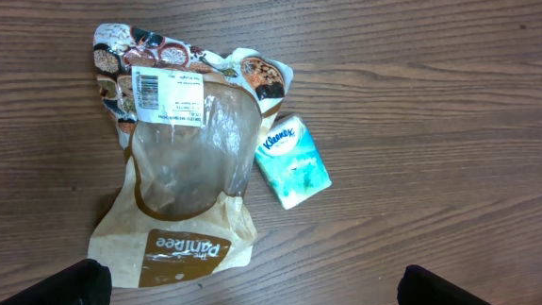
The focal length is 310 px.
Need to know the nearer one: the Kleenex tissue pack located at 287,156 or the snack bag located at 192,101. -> The snack bag
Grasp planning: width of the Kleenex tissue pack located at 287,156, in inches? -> Approximately 2.1 in
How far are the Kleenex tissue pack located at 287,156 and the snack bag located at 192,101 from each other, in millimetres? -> Approximately 98 mm
